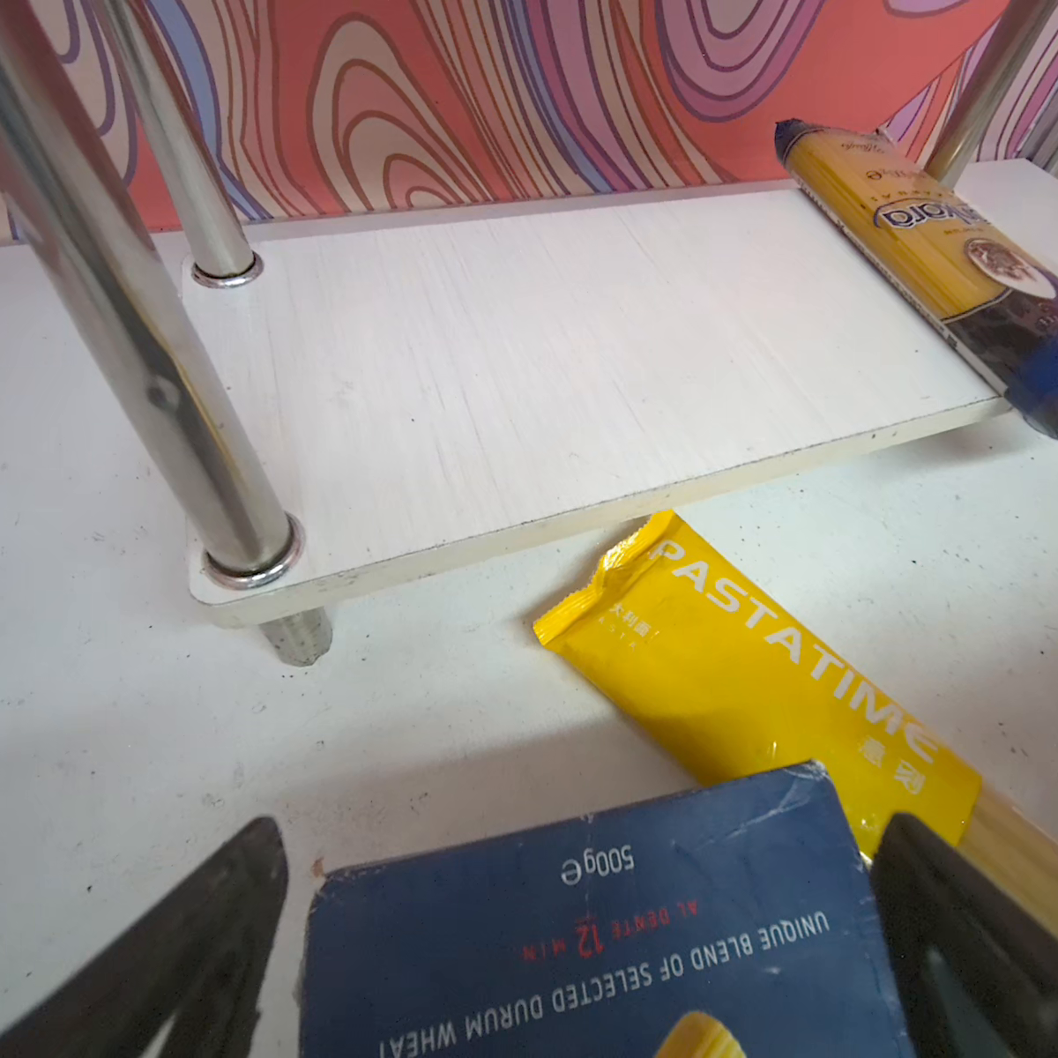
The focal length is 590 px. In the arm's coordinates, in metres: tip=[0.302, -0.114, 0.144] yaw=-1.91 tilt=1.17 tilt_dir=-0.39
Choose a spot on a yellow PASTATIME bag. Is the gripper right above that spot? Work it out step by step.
Yellow PASTATIME bag: at (686, 644)
Going straight down, the gripper lands at: (541, 918)
Gap right in the image ≈ 0.062 m
Gap up in the image ≈ 0.096 m
Image right, in the arm's axes = (cos(yaw), sin(yaw)) = (cos(-1.91), sin(-1.91)) = (-0.333, -0.943)
Image up, in the arm's axes = (-sin(yaw), cos(yaw)) = (0.943, -0.333)
Move = gap right * image right + gap up * image up = 0.062 * (-0.333, -0.943) + 0.096 * (0.943, -0.333) = (0.070, -0.090) m
Target = tip + move = (0.302, -0.114) + (0.070, -0.090) = (0.372, -0.204) m
Length of the move = sqrt(0.070^2 + (-0.090)^2) = 0.114 m
Lined up (within 0.02 m)? 0.114 >= 0.02, so no
